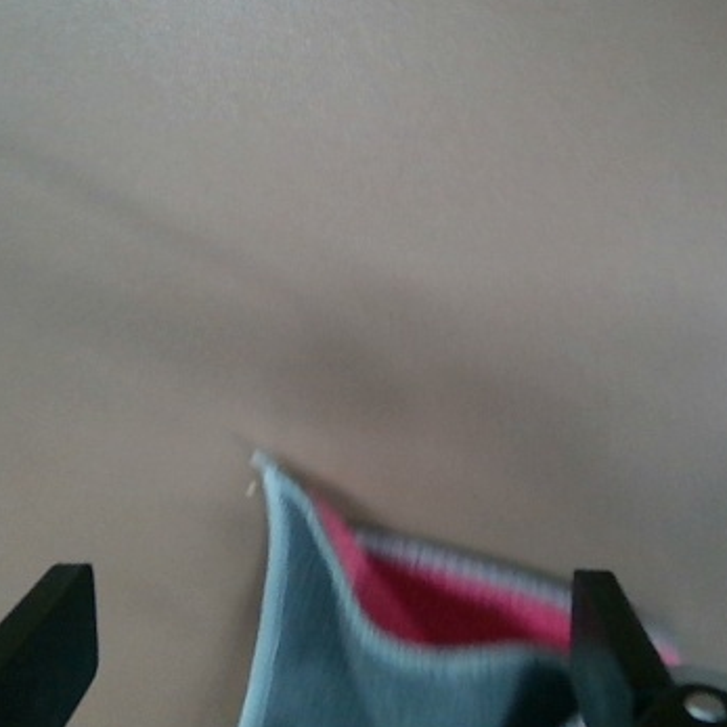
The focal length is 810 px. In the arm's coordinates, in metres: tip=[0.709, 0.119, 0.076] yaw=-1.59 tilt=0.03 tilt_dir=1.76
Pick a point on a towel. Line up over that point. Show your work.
Towel: at (411, 675)
Going straight down, the gripper lands at: (364, 455)
Gap right in the image ≈ 0.013 m
Gap up in the image ≈ -0.060 m
Image right, in the arm's axes = (cos(yaw), sin(yaw)) = (cos(-1.59), sin(-1.59)) = (-0.019, -1.000)
Image up, in the arm's axes = (-sin(yaw), cos(yaw)) = (1.000, -0.019)
Move = gap right × image right + gap up × image up = 0.013 × (-0.019, -1.000) + (-0.060) × (1.000, -0.019) = (-0.060, -0.012) m
Goal = tip + move = (0.709, 0.119) + (-0.060, -0.012) = (0.649, 0.107) m
Distance to move = √((-0.060)² + (-0.012)²) = 0.061 m
Lined up already (within 0.02 m)? 0.061 ≥ 0.02, so no
